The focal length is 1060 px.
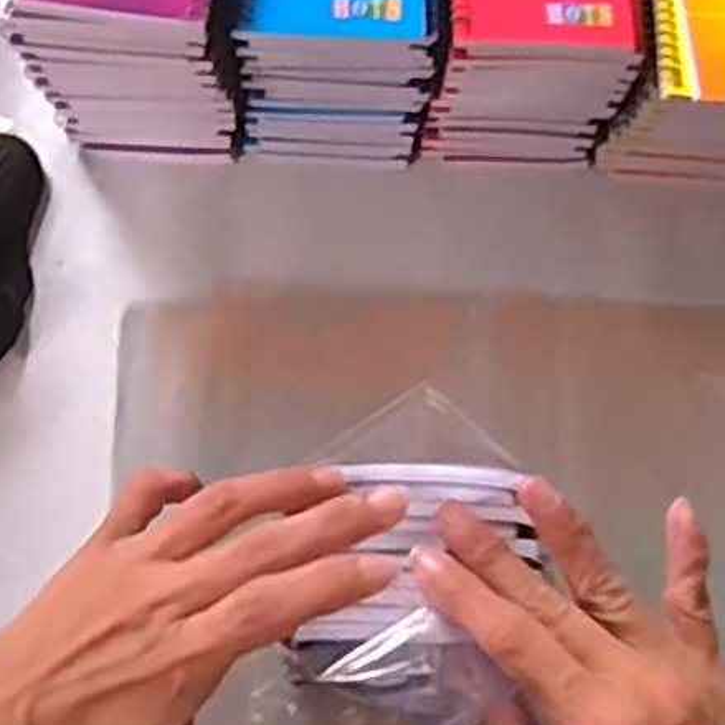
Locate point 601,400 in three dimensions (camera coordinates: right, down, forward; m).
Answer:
(0.119, 0.017, 0.541)

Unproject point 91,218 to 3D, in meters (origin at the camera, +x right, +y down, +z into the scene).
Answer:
(-0.143, -0.077, 0.544)

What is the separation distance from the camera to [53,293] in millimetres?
530

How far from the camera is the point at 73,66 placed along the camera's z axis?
47.1cm

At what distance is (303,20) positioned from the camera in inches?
17.85

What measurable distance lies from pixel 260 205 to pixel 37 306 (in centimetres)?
12.6

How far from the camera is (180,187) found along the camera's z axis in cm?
55.5

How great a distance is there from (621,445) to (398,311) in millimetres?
127

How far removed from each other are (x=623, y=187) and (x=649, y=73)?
3.52 inches

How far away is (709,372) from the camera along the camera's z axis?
1.792 ft

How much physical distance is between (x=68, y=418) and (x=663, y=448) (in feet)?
0.955

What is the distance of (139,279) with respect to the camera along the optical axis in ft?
1.764

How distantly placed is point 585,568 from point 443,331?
0.192 m

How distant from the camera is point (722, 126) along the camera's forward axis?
0.508 metres

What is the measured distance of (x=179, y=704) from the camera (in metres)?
0.339

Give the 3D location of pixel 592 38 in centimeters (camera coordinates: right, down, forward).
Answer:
(10.4, -14.9, 47.6)

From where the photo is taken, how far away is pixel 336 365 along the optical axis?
20.70 inches

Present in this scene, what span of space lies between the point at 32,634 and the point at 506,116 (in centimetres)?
33.5
